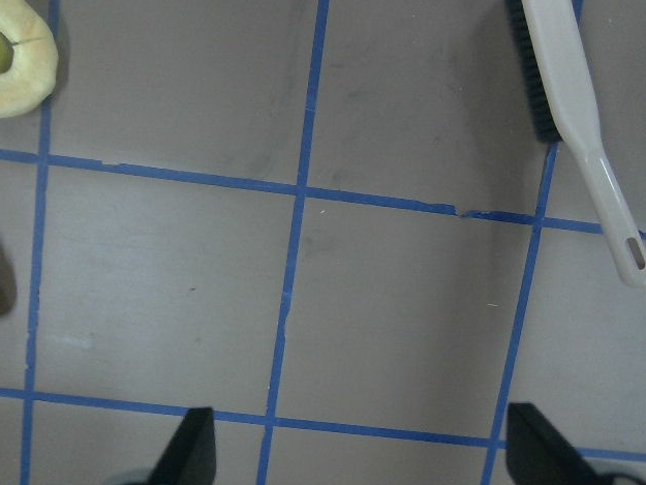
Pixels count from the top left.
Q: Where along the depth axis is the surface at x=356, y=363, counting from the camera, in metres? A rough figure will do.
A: About 0.49m.
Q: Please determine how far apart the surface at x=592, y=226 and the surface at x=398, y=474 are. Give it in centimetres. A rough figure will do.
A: About 33cm.
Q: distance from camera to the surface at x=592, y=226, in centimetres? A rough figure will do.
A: About 48cm.
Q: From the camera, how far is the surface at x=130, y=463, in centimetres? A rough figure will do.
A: About 50cm.
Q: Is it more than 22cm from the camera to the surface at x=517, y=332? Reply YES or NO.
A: YES.
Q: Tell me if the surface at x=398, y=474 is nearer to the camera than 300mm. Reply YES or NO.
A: NO.
